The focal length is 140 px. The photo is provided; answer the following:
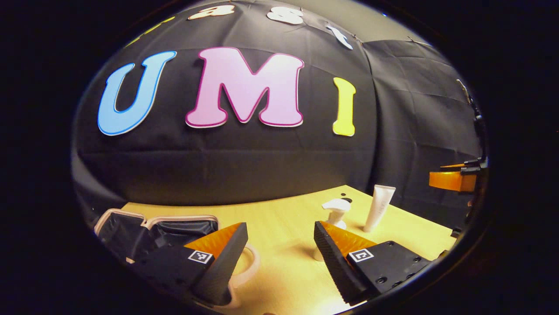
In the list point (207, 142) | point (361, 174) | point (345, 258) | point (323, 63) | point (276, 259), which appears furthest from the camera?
point (361, 174)

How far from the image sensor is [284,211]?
0.49 metres

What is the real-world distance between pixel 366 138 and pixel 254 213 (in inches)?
27.41

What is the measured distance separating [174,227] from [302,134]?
0.53m

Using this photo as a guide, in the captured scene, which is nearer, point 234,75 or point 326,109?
point 234,75

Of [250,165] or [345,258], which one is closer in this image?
[345,258]

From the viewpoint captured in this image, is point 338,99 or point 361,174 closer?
point 338,99

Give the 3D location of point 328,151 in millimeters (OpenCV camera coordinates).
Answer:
(201, -41, 546)

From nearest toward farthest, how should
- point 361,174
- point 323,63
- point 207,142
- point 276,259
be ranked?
point 276,259, point 207,142, point 323,63, point 361,174

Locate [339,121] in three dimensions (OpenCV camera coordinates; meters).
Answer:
(0.257, -0.189, 0.540)

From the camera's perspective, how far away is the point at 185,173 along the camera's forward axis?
34.7cm

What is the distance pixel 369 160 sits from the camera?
715mm

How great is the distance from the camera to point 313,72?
1.440ft

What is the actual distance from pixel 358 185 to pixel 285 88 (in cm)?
70.0

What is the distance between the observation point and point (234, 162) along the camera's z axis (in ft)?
1.32

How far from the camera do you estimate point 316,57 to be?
432 millimetres

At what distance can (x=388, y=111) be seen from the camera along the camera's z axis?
649 millimetres

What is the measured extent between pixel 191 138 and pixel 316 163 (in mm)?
449

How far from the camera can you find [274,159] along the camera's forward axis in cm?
44.9

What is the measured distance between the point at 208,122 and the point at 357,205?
66.5cm

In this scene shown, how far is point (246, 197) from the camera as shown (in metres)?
0.45

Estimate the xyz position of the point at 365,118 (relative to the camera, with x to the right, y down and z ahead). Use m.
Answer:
(0.469, -0.259, 0.626)

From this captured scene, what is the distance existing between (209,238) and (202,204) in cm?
38.2
